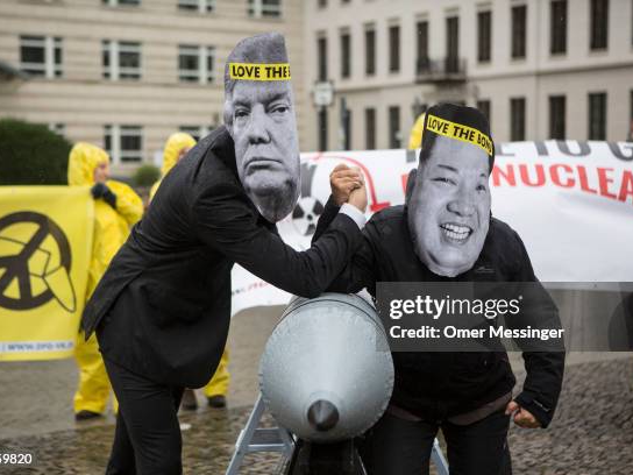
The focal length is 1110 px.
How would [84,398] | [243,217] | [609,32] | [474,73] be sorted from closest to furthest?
[243,217]
[84,398]
[609,32]
[474,73]

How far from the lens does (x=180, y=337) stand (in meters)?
4.01

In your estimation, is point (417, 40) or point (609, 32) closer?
point (609, 32)

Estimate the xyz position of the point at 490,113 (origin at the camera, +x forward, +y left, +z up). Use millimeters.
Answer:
(47281, -7375, 5254)

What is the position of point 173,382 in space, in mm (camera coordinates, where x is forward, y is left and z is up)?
(4017, 514, -523)

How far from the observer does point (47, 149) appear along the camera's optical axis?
25.0 metres

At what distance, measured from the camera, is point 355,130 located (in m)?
55.3

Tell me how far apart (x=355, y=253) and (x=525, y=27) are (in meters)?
42.1

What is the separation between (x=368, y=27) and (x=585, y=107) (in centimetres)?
1419

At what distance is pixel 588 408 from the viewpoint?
25.1ft

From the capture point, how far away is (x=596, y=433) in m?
6.92

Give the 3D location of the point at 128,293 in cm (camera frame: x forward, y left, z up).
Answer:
(401, 68, -20)

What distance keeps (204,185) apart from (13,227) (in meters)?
4.16

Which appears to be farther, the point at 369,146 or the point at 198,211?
the point at 369,146

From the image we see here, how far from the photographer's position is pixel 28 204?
748 cm

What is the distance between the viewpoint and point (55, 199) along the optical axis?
7551 mm

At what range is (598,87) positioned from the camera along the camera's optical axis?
41.5m

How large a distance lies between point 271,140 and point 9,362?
707 centimetres

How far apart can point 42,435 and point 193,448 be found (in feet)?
3.46

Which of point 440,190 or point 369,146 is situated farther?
point 369,146

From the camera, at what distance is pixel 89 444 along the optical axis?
6.72 metres

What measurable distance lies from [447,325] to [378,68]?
50237 mm

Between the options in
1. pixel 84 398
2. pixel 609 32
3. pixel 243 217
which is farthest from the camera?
pixel 609 32
